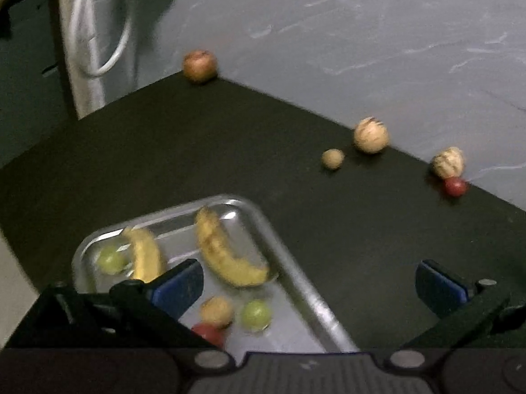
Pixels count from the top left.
**For a robot that picked up the small tan ball-shaped fruit located at (369, 135), which way would it carry it to reach the yellow banana located at (232, 268), left or right in the frame?
1: right
2: left**
2

**Is the small tan ball-shaped fruit located at (369, 135) under 9 centimetres wide?
1: Yes
2: No**
1

**In the camera view, which way is the reddish-brown round fruit located at (207, 329) from the shiny metal tray located at (305, 325): left or right?
1: left
2: right**
1

**To get the small tan ball-shaped fruit located at (369, 135) to the shiny metal tray located at (305, 325), which way does it have to go in the frame: down or up?
1: down
2: up**
1

**in the photo, does the reddish-brown round fruit located at (207, 329) have to go down or up to get to the yellow banana located at (232, 268)?
1: down
2: up**
2

**With the yellow banana located at (232, 268) as the destination, does the small tan ball-shaped fruit located at (369, 135) travel closer to the camera or farther from the camera?
1: farther
2: closer**
2

